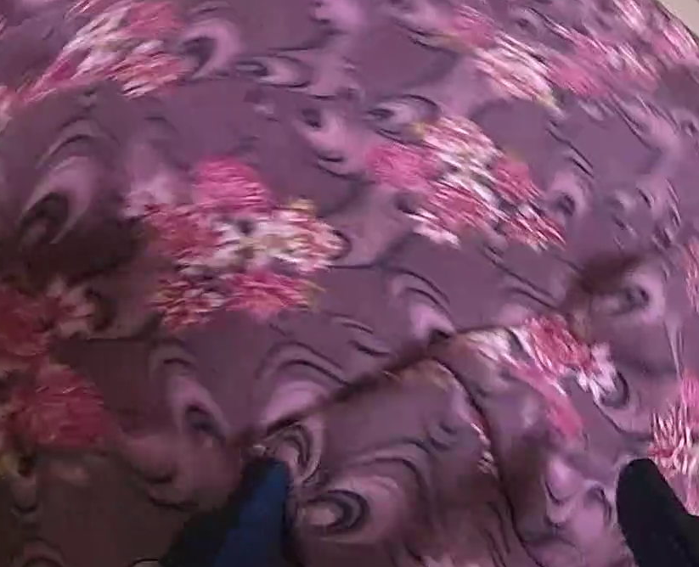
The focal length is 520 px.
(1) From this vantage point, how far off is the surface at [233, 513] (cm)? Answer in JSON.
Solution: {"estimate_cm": 8.8}
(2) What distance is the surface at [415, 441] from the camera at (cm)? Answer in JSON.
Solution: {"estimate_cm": 13.8}
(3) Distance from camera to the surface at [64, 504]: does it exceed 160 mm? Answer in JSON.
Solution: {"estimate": false}
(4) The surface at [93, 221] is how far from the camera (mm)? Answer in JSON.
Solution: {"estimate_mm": 135}
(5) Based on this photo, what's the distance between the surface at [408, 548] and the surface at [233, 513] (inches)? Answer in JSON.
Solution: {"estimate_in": 2.4}
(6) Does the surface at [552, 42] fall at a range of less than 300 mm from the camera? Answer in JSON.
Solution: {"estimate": true}
